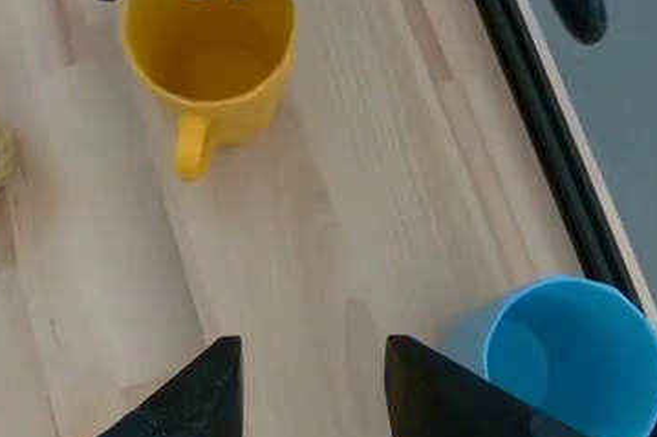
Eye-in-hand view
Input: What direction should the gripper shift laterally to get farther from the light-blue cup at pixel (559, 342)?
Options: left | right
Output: left
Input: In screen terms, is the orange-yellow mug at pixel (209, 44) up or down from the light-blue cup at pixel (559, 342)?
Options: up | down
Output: up
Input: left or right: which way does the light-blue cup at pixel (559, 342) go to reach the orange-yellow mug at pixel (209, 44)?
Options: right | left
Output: left
